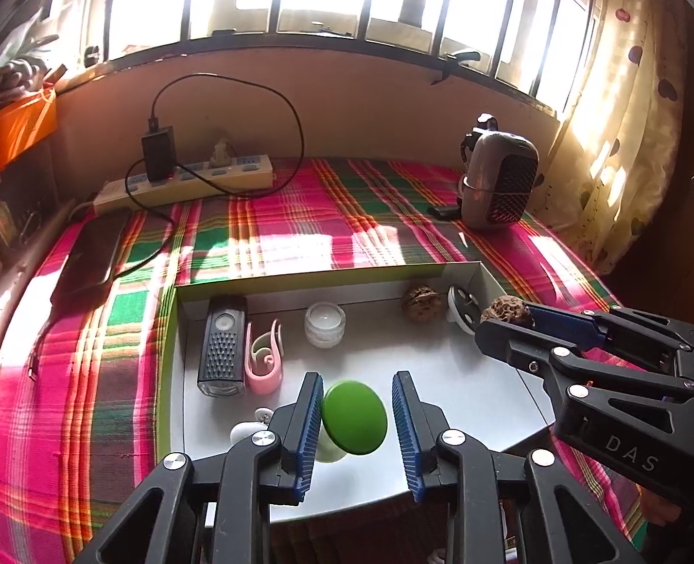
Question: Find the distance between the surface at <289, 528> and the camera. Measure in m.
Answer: 0.109

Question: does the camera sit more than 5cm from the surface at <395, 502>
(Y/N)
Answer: Y

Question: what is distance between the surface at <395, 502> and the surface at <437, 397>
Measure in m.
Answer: 0.075

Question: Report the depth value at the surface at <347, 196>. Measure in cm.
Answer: 38.0

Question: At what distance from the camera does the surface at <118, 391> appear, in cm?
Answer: 14.7

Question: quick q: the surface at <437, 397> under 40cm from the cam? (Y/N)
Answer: Y

